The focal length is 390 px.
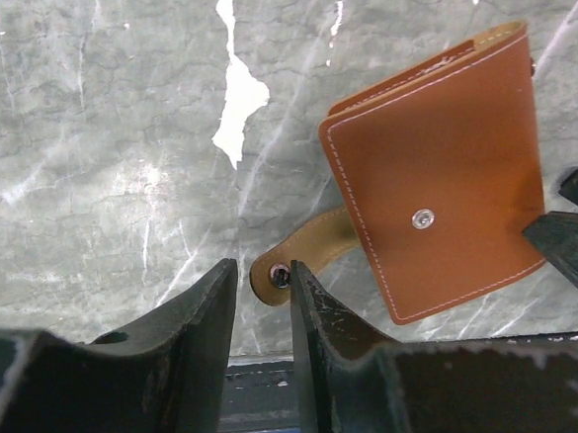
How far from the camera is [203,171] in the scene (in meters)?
0.149

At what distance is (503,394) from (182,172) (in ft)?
0.442

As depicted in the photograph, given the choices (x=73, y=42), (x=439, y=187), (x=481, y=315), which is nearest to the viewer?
(x=73, y=42)

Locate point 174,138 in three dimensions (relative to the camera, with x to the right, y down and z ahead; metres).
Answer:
(-0.042, -0.029, 0.142)

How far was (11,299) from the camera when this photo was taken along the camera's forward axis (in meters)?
0.164

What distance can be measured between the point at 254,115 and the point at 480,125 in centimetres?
8.0

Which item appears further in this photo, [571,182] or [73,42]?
[571,182]

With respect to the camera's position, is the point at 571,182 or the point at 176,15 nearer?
the point at 176,15

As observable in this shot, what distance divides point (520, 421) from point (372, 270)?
0.134 metres

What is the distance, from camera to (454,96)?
13.0cm

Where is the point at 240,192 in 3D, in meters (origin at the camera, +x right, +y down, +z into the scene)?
(-0.019, -0.010, 0.156)

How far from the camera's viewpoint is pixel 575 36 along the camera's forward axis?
5.72 inches

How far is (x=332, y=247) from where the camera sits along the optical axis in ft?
0.526

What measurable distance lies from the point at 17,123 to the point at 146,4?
0.062 meters

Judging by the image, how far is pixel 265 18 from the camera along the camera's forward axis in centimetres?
12.8

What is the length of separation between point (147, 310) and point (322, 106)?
11.9cm

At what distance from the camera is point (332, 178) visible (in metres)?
0.158

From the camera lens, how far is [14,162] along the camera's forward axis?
5.42 inches

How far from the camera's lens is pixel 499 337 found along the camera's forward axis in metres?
0.218

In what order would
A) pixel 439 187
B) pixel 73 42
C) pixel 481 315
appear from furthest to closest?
pixel 481 315 > pixel 439 187 > pixel 73 42

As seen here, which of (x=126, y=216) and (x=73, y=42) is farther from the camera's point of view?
(x=126, y=216)

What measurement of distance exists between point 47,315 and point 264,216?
0.109 m

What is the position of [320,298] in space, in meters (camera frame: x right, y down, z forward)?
(0.008, 0.022, 0.103)
